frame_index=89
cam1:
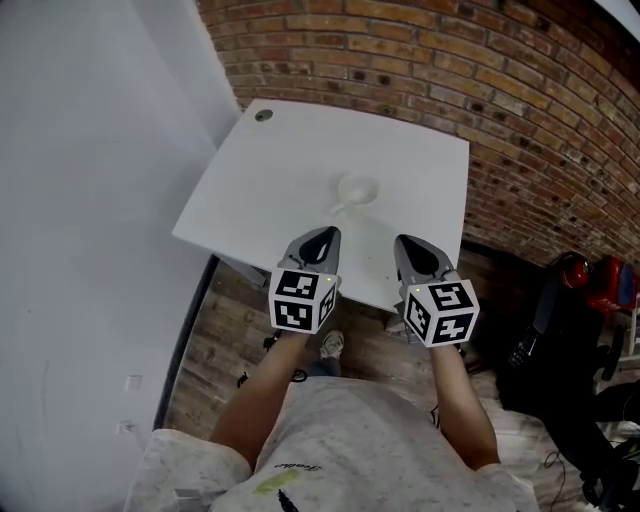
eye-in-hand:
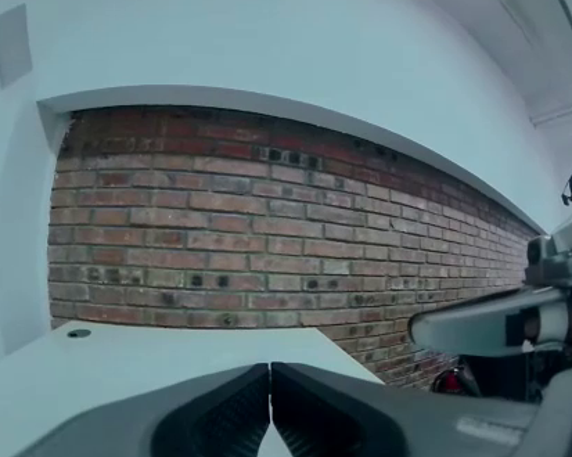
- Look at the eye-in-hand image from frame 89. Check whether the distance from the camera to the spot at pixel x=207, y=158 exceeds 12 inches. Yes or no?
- Yes.
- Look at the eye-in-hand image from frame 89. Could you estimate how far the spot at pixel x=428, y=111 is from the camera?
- Estimated at 29.7 inches.
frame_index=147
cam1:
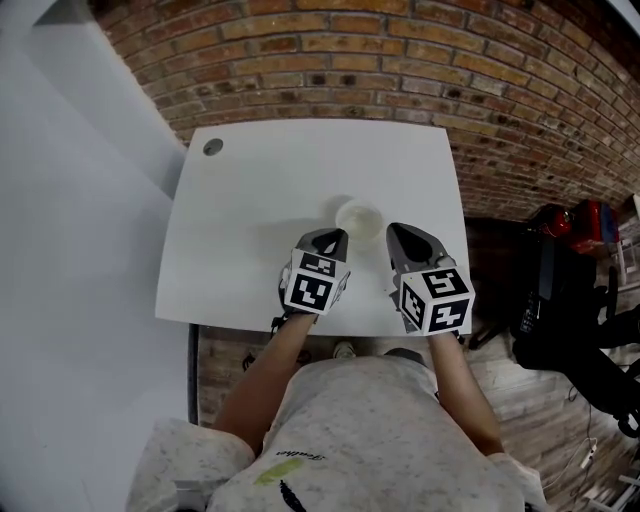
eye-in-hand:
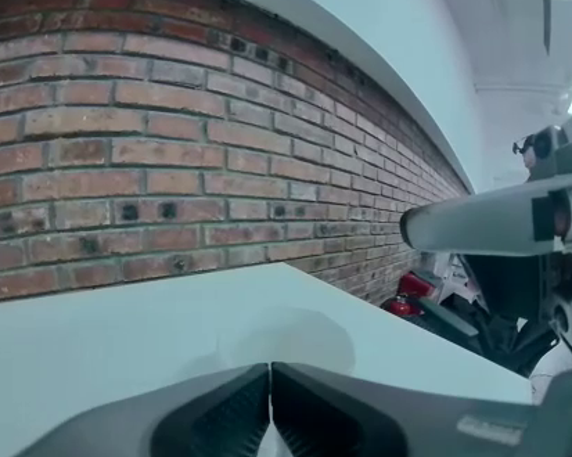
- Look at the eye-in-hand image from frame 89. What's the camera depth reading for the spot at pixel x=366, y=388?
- It's roughly 2.7 inches from the lens.
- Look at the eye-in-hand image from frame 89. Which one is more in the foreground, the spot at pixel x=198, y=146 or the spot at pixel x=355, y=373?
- That's the spot at pixel x=355, y=373.
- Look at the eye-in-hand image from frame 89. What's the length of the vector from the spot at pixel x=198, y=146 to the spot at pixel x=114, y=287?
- 19.6 inches
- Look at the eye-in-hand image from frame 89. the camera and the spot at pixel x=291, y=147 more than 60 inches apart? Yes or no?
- No.
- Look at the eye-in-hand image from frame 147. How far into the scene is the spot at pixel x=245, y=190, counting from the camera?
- 20.0 inches, roughly.
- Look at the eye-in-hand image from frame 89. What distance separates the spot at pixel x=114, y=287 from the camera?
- Looks like 18.7 inches.
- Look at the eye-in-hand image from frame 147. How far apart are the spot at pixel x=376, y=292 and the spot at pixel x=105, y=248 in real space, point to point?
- Roughly 47.1 inches.
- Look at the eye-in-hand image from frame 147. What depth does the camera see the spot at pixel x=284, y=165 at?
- Approximately 22.5 inches.
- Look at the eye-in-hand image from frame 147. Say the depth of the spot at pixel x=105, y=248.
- 12.7 inches.
